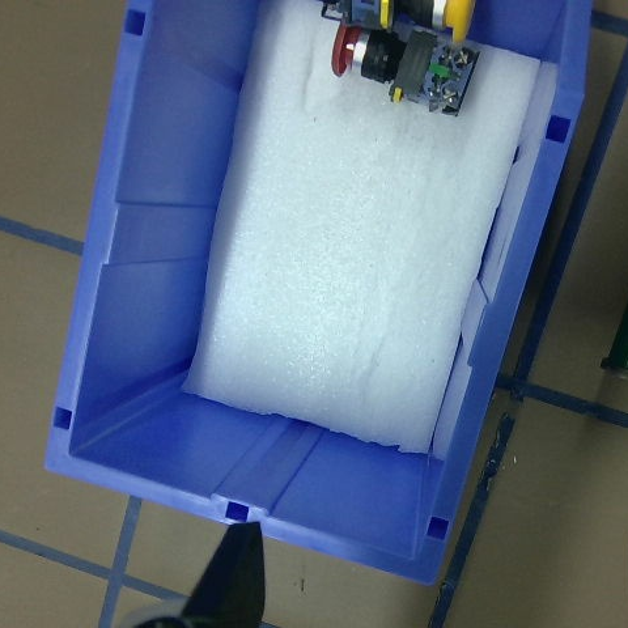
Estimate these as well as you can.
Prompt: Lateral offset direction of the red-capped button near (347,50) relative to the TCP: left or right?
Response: left

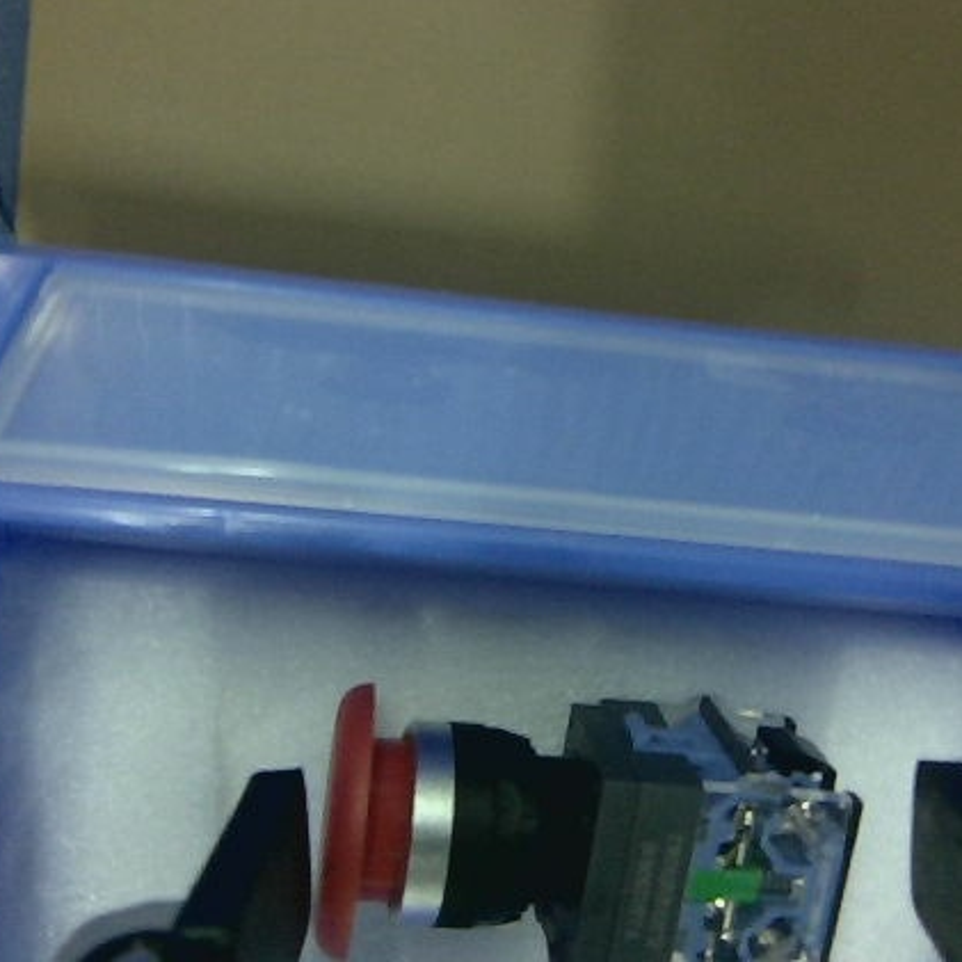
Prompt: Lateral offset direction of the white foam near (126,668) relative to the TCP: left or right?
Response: left

